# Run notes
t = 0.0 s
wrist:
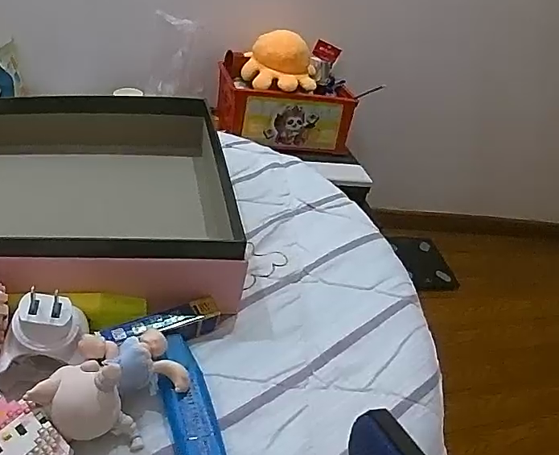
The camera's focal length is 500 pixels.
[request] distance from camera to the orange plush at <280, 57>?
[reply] about 117.5 centimeters
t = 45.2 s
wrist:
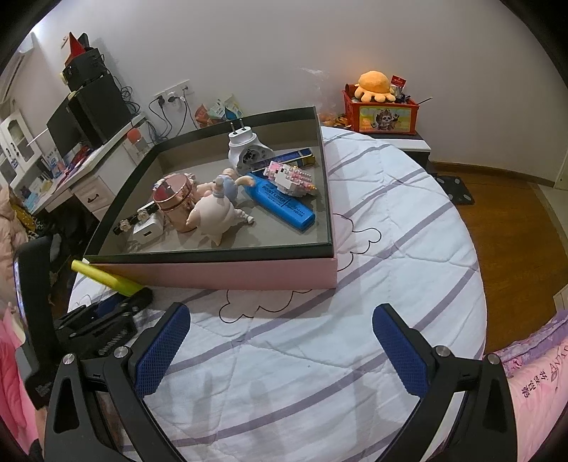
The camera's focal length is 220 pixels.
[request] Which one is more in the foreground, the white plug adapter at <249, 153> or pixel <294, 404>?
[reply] pixel <294, 404>
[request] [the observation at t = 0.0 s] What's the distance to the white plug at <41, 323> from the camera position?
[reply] about 23.2 centimeters
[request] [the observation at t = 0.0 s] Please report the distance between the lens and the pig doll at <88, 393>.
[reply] about 21.6 centimeters
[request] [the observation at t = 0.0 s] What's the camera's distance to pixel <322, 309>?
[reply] about 35.4 centimeters
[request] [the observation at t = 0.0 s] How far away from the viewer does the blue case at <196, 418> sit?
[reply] about 24.7 centimeters
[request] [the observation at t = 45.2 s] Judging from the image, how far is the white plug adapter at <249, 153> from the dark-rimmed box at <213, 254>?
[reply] about 16.3 centimeters
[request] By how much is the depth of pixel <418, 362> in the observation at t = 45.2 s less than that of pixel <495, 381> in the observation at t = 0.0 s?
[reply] 128.0 centimeters
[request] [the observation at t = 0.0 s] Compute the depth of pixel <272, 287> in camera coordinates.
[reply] about 36.3 centimeters
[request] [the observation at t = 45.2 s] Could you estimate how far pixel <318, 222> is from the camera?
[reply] about 21.1 centimeters
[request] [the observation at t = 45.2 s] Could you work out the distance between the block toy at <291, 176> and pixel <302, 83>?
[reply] about 99.4 centimeters
